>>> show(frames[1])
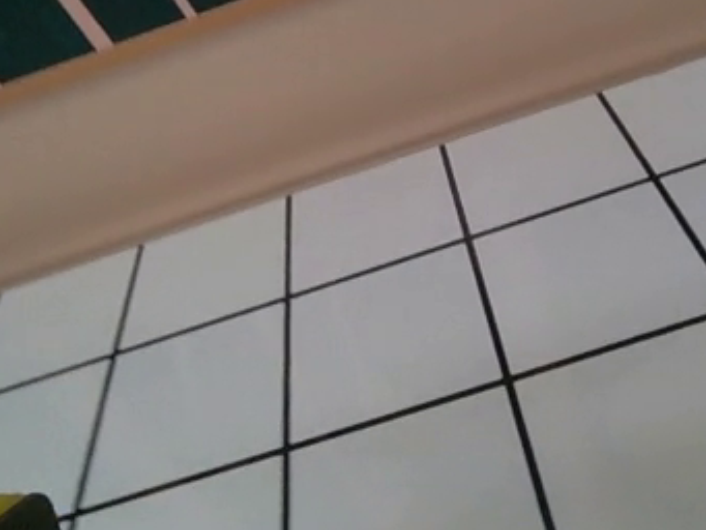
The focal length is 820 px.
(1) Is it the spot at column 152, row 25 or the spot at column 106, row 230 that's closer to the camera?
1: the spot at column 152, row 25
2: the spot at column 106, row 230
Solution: 1
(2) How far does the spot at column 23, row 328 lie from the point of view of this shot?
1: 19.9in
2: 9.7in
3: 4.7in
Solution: 1
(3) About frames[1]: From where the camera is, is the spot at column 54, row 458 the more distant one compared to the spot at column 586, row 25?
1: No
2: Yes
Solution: 1
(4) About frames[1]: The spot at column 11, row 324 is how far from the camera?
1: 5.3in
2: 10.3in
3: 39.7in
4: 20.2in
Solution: 4
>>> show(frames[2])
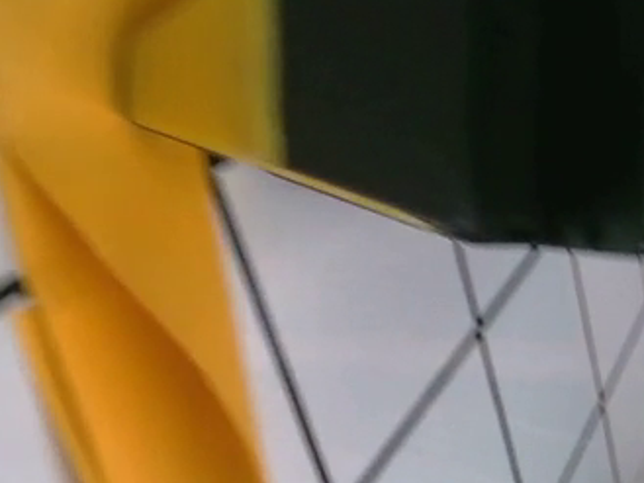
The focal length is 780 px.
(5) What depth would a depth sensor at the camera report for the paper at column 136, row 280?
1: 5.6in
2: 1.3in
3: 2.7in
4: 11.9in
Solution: 1
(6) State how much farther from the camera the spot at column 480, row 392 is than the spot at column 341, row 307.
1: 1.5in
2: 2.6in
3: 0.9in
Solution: 2
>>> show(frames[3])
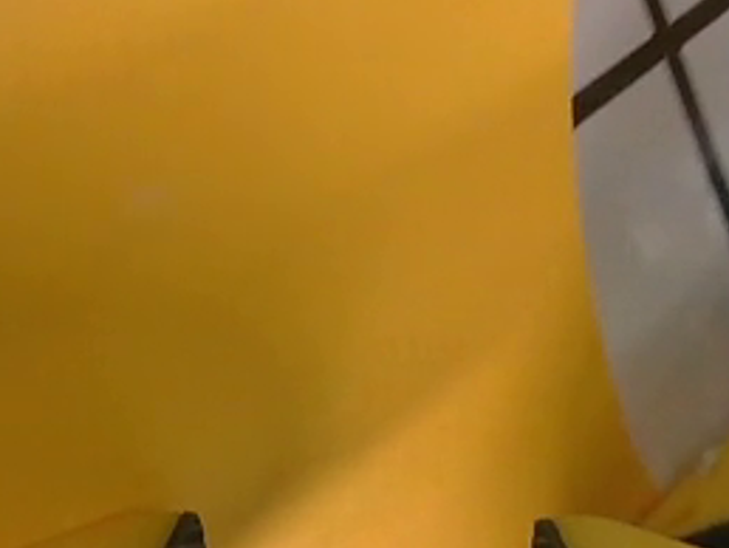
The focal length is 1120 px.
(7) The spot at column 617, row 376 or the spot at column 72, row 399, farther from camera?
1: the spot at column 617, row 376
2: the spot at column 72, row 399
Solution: 1
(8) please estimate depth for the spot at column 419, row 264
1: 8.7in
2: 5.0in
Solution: 2
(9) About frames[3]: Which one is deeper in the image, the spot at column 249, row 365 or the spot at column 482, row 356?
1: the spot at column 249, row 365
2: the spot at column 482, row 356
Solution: 2
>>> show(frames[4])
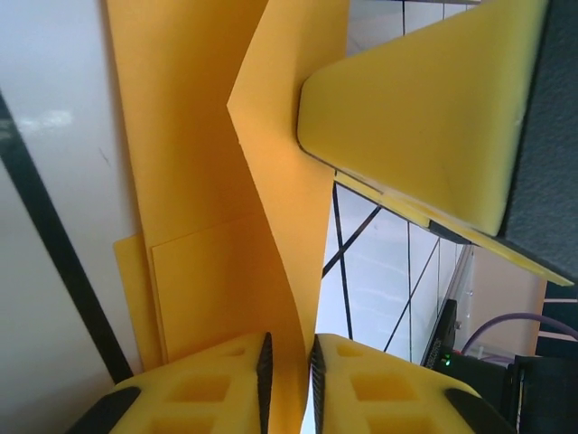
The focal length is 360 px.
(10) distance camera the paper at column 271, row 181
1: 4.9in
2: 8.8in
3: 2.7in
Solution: 3
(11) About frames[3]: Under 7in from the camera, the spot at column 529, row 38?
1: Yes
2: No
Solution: 1
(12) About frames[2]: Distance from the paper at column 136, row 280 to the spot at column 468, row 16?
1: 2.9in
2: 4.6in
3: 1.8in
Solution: 1
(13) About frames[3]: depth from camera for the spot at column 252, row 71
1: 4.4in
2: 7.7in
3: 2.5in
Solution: 1
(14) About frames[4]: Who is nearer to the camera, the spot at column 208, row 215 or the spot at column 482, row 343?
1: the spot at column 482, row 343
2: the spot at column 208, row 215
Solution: 2
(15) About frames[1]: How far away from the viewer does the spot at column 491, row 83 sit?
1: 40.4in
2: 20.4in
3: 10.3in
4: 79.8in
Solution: 2
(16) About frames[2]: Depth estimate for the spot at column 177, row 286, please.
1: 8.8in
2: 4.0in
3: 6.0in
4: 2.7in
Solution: 3
